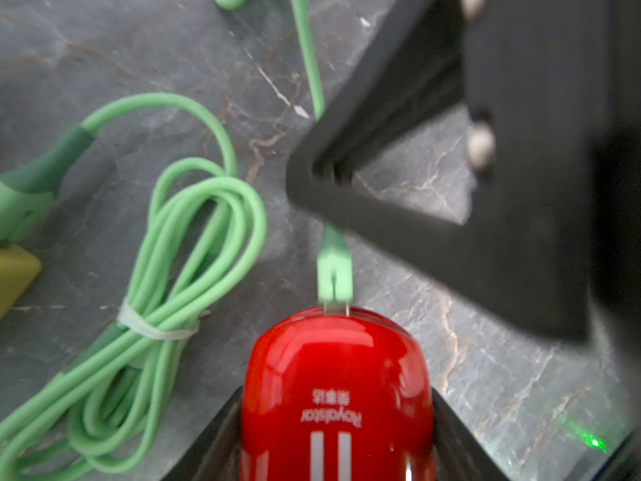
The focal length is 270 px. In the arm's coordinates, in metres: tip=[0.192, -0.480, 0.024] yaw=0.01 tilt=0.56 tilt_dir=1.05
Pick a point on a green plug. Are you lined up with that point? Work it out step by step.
Green plug: pixel (17, 194)
Spot straight below the gripper: (324, 375)
Error right in the image ≈ -0.087 m
Error up in the image ≈ 0.063 m
Image right, in the arm's axes = (cos(yaw), sin(yaw)) = (cos(0.01), sin(0.01)) = (1.000, 0.010)
Image up, in the arm's axes = (-sin(yaw), cos(yaw)) = (-0.010, 1.000)
Move = error right · image right + error up · image up = -0.087 · (1.000, 0.010) + 0.063 · (-0.010, 1.000) = (-0.088, 0.062) m
Target = tip + move = (0.192, -0.480) + (-0.088, 0.062) = (0.104, -0.418) m
Distance to move = √((-0.088)² + 0.062²) = 0.108 m
Lined up (within 0.02 m)? 0.108 ≥ 0.02, so no
